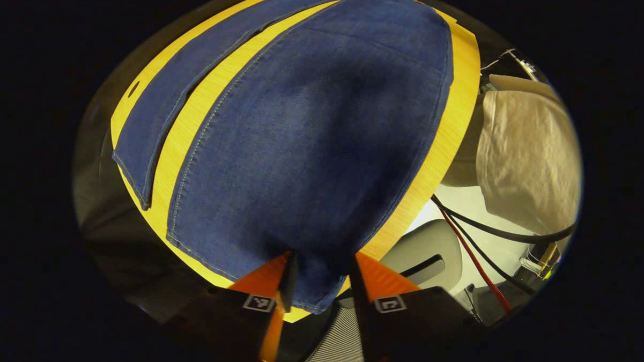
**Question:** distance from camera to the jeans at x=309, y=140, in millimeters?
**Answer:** ~114 millimeters

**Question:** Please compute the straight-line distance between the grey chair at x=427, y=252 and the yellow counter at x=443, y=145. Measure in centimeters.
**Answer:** ~41 centimeters

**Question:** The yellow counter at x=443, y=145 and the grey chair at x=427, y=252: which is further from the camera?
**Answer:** the grey chair

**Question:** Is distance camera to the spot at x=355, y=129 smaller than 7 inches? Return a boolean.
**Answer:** true

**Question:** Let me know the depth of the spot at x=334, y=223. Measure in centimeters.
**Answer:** ~12 centimeters

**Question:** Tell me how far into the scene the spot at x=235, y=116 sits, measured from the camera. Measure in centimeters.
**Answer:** ~12 centimeters

